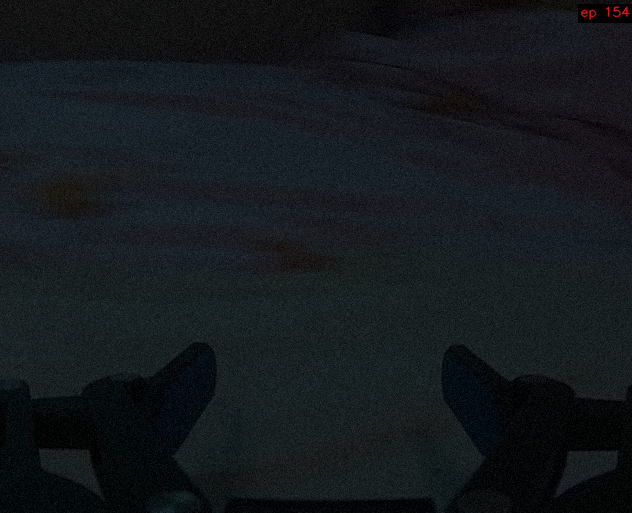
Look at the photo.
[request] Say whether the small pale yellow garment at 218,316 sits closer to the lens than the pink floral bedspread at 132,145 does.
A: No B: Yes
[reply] B
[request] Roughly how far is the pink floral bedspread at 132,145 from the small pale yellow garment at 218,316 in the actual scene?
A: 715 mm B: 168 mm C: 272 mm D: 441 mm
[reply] C
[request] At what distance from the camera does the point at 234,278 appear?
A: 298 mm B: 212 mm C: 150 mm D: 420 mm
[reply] A
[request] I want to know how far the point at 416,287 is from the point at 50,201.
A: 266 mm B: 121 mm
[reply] A
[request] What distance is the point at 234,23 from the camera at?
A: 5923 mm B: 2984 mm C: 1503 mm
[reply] C
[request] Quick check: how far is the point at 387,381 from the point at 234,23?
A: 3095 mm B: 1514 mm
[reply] B
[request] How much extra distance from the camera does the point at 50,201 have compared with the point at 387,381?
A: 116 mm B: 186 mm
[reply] A
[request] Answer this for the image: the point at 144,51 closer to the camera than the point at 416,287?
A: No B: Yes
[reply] A
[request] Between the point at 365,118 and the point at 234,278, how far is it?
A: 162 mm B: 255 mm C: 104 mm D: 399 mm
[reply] D
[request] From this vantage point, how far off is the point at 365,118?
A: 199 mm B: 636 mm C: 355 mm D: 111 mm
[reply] B
